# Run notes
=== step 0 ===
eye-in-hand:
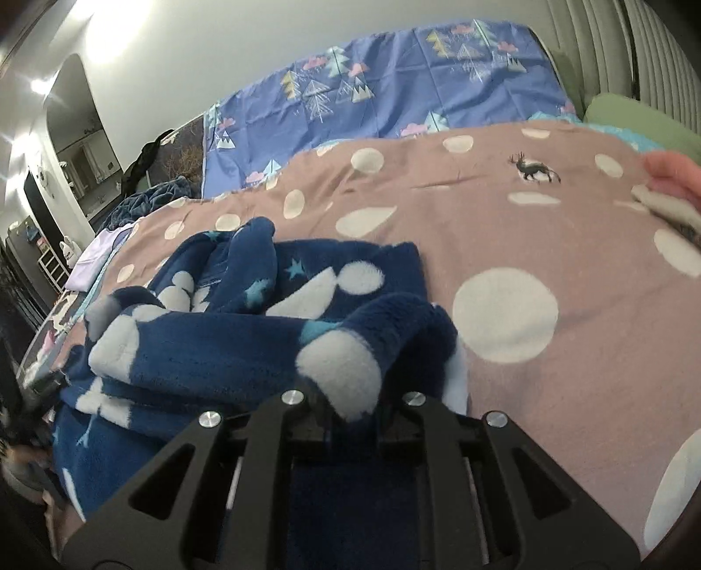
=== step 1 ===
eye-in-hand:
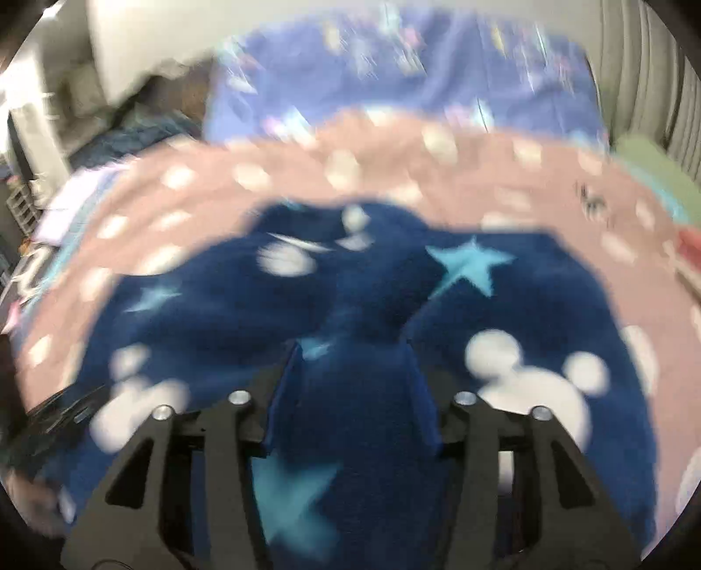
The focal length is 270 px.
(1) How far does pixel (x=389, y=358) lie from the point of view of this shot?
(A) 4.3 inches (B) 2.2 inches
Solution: (A)
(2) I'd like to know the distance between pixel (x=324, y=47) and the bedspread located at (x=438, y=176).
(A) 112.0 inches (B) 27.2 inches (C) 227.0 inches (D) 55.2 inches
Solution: (B)
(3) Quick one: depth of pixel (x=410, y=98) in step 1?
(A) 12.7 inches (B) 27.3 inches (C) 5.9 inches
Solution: (B)
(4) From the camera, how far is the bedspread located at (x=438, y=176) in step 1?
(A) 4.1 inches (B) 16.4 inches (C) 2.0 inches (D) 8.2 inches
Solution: (B)
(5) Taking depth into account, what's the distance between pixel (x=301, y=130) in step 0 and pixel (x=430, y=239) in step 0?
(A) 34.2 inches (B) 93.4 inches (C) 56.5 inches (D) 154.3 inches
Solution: (A)
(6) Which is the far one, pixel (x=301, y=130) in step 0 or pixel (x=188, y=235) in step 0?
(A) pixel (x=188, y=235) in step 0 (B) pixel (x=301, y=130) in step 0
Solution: (B)
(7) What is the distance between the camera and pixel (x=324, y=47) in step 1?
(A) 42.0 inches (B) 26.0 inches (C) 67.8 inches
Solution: (B)
